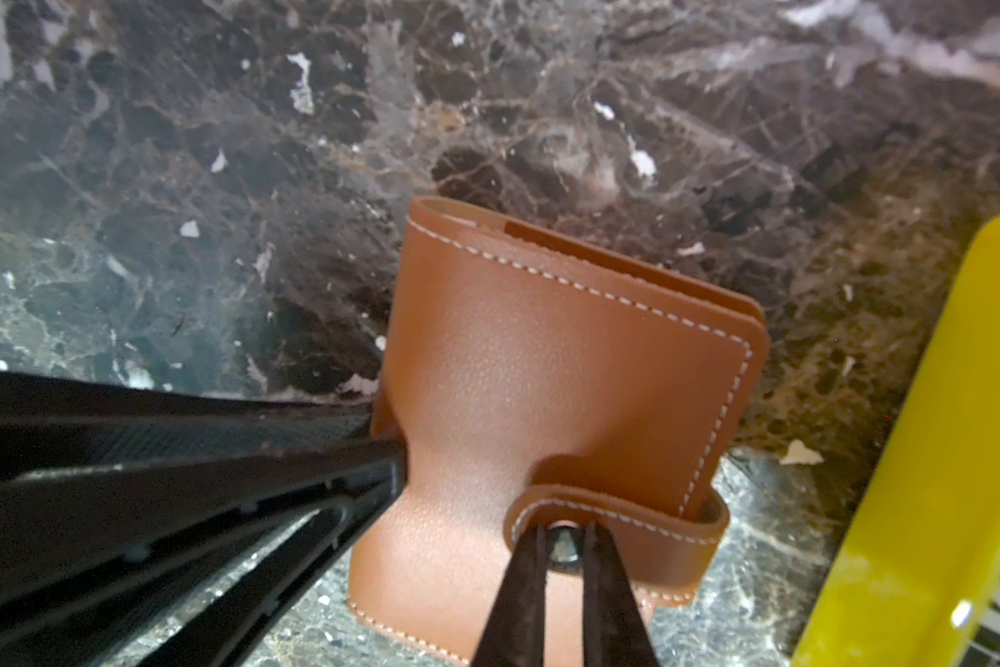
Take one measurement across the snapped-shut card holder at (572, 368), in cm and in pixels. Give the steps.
Physical size ≈ 7.6 cm
Opposite edges: (375, 413), (714, 492)
Size in pixels = √((714 - 375)² + (492 - 413)²) = 348 px
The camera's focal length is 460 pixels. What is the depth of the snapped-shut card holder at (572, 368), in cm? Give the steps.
Depth = focal length · physical size / size in pixels = 460 · 7.6 / 348 = 10.0 cm
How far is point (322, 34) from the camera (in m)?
0.102
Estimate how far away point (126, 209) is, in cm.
12.3
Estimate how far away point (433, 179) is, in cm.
10.5
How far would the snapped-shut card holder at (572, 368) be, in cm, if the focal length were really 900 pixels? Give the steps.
Depth = focal length · physical size / size in pixels = 900 · 7.6 / 348 = 19.7 cm
